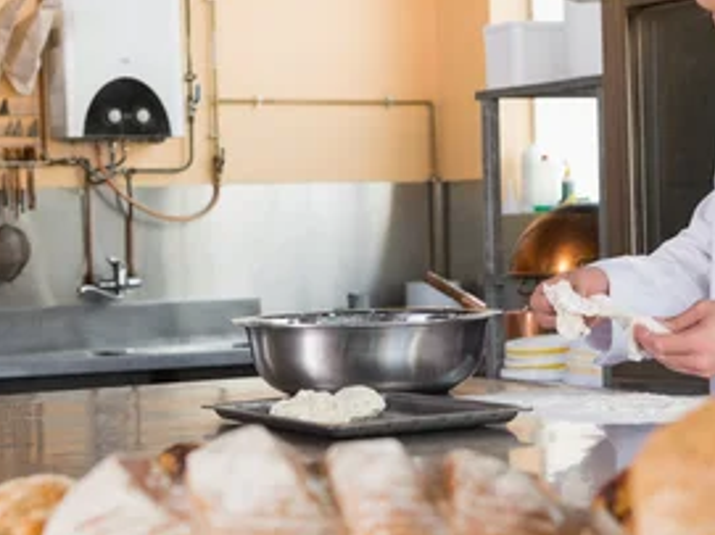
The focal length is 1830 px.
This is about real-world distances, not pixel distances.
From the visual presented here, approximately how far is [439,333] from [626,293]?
2.20 feet

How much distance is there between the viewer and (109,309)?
601 centimetres

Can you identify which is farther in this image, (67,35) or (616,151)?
(67,35)

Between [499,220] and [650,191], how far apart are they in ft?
3.32

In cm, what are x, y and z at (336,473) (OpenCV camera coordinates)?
(-1, 13, 113)

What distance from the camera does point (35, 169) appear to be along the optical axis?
239 inches

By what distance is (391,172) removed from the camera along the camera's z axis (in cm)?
683

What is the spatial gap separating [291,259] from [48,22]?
4.34 ft

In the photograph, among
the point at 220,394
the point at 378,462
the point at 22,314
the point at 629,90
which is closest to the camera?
the point at 378,462

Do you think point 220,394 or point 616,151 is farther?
point 616,151

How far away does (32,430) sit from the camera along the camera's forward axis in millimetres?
2518

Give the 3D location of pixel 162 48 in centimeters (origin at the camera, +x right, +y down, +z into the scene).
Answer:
(-64, -72, 601)

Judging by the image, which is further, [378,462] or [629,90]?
[629,90]

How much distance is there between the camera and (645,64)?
4.67 m

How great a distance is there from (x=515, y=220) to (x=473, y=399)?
376cm

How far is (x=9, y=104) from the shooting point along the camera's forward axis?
605 cm

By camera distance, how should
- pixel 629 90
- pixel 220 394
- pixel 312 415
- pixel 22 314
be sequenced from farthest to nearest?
pixel 22 314, pixel 629 90, pixel 220 394, pixel 312 415

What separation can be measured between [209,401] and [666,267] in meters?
0.91

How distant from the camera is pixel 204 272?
6.45 meters

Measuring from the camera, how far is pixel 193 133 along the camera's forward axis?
253 inches

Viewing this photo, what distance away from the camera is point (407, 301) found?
6.70m

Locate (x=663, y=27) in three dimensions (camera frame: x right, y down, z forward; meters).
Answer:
(0.76, -0.60, 4.62)

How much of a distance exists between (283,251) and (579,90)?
5.92 feet
